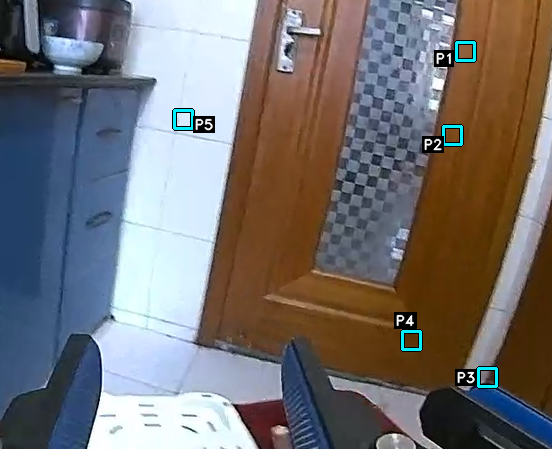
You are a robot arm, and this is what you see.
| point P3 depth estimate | 1.49 m. |
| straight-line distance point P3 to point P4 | 0.28 m. |
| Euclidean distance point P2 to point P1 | 0.25 m. |
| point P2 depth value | 1.43 m. |
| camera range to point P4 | 1.58 m. |
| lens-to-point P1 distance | 1.37 m. |
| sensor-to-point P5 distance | 1.49 m. |
